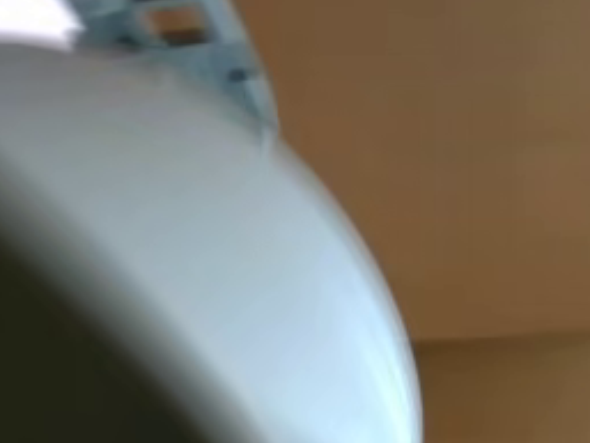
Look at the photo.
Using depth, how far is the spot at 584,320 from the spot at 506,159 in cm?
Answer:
57.7
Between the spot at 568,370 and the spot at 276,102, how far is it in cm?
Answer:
89.5
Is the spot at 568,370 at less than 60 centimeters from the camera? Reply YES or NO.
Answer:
NO
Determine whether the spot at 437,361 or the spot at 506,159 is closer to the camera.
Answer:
spot at 506,159
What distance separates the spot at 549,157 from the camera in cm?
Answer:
70.2
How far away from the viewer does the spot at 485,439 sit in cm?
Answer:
128.1
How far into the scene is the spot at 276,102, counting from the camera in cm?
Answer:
64.3
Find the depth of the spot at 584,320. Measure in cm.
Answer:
117.2
